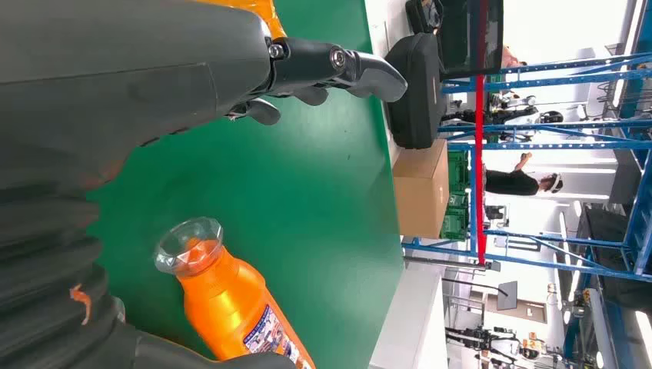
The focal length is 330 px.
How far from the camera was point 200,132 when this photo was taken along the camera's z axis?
0.329 meters

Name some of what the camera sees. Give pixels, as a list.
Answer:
- bottle (231, 304)
